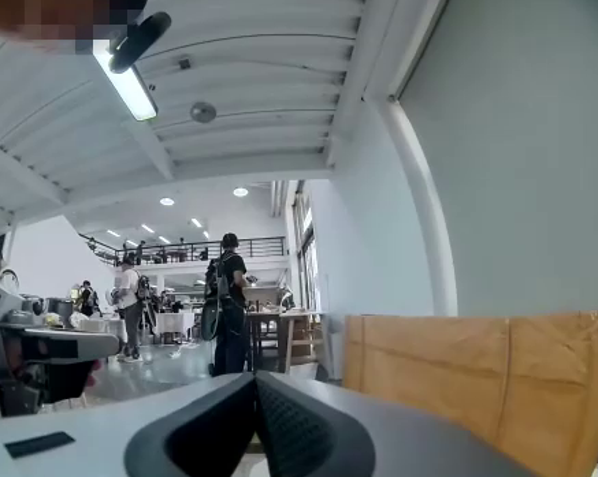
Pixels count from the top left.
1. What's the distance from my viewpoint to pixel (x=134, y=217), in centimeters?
roughly 476.2 cm
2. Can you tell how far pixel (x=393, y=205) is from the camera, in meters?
roughly 1.451 m
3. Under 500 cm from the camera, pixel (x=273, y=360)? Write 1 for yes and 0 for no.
1
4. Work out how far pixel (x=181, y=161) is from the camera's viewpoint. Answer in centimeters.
roughly 227.3 cm
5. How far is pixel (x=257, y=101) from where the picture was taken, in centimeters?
roughly 176.8 cm
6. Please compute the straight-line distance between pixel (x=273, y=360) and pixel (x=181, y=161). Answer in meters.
roughly 2.888 m
